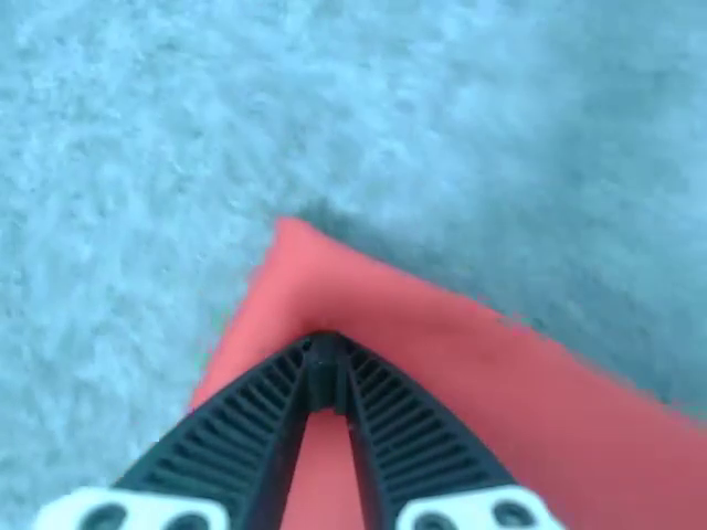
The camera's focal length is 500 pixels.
> Based on this photo, what's the distance between the red shirt @ (497, 387) and the point at (625, 42)? Report lengths in inches. Leave out the unit.
4
> distance from camera to the point at (348, 240)? Report lengths in inches. Leave out the unit.
5
> From the camera, how far is the red shirt @ (497, 387)? Report lengths in inches. Leave out the unit.
5
> What's the camera depth reading for the point at (37, 505)? Report lengths in inches. Leave out the unit.
5
> In the actual world, the point at (288, 175) is how far from the point at (556, 142)? Report lengths in inches. Leave out the unit.
3
> Which lies at the greater depth: the point at (191, 512) or the point at (625, 42)?
point at (625, 42)
> what is distance between the point at (37, 505) and the point at (191, 512)
Report lengths in inches. Leave out the unit.
3
